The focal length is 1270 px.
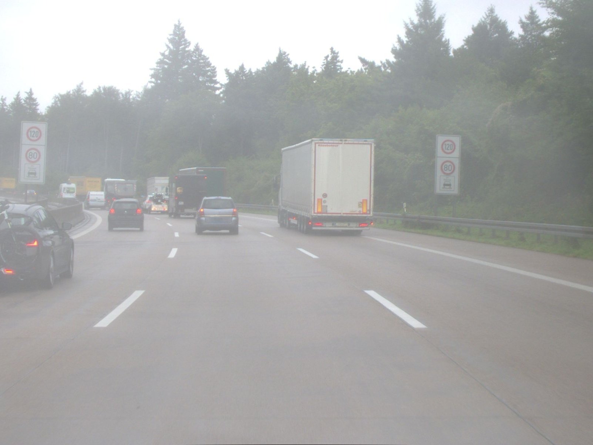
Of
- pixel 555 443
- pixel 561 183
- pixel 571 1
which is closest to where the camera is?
pixel 555 443

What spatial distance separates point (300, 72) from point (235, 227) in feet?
21.9

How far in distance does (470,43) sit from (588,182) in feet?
41.5

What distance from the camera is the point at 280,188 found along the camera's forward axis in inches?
2010

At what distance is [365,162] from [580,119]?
9225 mm

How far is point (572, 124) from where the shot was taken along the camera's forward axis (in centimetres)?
5264

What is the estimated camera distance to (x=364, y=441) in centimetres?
802

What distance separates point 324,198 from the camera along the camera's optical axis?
2001 inches

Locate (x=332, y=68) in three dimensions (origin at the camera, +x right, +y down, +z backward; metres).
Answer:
(1.43, -6.11, -50.71)

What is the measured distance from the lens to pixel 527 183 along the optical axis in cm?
6187

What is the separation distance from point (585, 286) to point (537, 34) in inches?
1575

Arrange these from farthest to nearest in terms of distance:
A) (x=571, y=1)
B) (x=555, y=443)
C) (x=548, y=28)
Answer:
(x=548, y=28), (x=571, y=1), (x=555, y=443)

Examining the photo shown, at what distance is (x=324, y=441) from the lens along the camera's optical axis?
26.5ft

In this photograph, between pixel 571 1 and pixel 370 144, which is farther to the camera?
pixel 370 144

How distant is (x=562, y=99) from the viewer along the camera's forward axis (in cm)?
6023

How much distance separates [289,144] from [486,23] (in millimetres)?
15544

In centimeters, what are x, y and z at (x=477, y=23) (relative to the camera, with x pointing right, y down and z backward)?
(878, -955, -6155)

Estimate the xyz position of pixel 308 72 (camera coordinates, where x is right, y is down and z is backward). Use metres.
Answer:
(0.47, -5.94, -50.61)

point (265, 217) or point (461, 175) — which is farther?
point (461, 175)

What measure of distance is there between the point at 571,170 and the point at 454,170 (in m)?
10.2

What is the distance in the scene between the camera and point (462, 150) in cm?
6219

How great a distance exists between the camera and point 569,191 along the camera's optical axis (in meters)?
60.4

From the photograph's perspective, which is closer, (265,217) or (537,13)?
(265,217)
